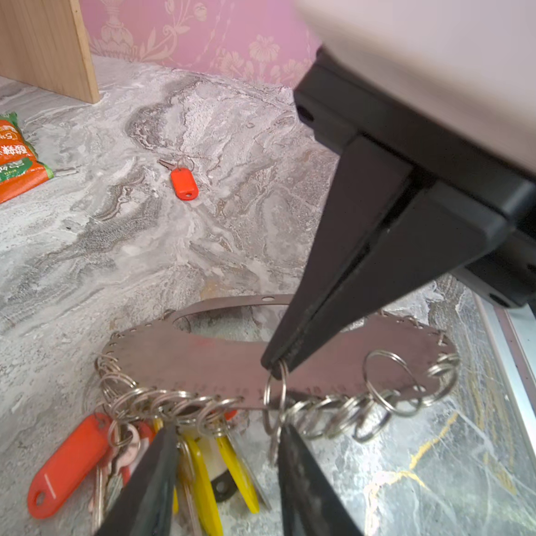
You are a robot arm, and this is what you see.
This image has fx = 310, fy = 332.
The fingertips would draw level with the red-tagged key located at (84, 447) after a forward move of 3.9 centimeters.
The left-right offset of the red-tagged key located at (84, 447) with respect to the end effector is 6.9 centimeters left.
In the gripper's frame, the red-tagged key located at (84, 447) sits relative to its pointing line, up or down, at 5.8 centimeters down.
